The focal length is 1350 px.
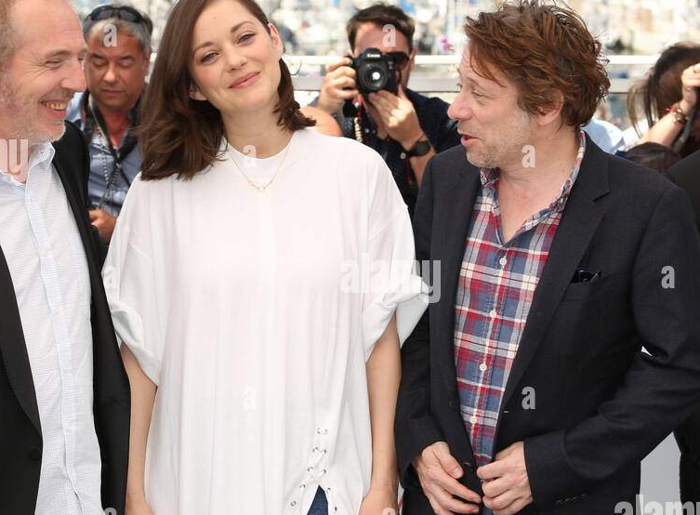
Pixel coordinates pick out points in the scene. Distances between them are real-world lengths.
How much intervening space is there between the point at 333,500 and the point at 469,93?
836mm

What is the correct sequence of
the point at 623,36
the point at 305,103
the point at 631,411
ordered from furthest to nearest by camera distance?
the point at 623,36
the point at 305,103
the point at 631,411

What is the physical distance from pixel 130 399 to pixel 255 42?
2.44 feet

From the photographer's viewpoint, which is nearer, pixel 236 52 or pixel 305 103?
pixel 236 52

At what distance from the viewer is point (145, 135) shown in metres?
2.76

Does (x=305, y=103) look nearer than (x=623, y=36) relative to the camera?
Yes

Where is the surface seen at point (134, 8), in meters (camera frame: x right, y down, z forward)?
(-0.70, -0.80, 4.43)

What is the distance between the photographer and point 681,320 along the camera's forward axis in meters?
2.47

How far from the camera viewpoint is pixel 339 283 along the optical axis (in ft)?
8.72

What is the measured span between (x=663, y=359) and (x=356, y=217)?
2.22 ft

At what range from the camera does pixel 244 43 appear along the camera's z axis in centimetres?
269

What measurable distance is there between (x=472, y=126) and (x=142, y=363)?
80 cm

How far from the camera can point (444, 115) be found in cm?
407

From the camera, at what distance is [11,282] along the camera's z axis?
240 cm

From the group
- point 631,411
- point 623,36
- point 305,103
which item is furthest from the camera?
point 623,36

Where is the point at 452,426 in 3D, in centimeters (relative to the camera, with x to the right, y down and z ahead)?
(20, 33, 258)

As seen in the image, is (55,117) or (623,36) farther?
(623,36)

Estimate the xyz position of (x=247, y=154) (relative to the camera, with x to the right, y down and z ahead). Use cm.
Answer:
(-21, -21, 276)

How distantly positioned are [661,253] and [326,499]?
0.81 m

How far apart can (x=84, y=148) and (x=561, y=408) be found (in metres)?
1.09

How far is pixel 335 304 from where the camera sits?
2.65 meters

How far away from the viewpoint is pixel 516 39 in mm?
2541

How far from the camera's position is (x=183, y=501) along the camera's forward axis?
2.66 m
